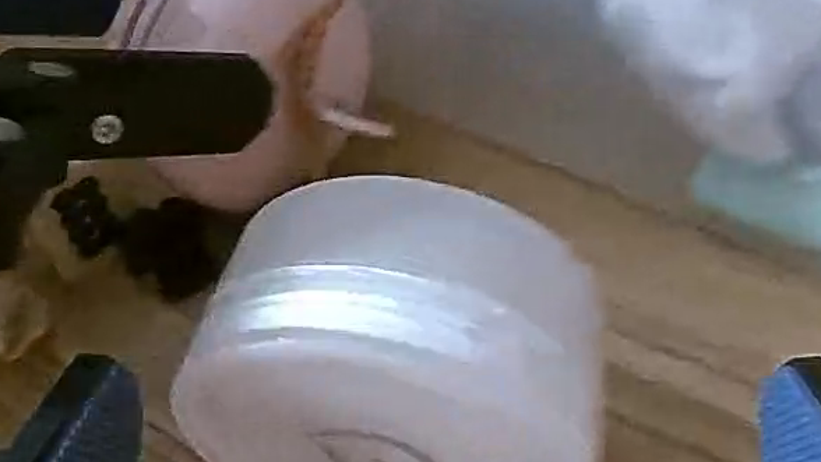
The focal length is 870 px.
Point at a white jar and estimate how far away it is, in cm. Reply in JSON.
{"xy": [405, 373], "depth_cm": 10.6}
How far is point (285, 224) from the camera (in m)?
0.13
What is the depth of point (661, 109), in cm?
17.7
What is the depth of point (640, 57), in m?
0.17
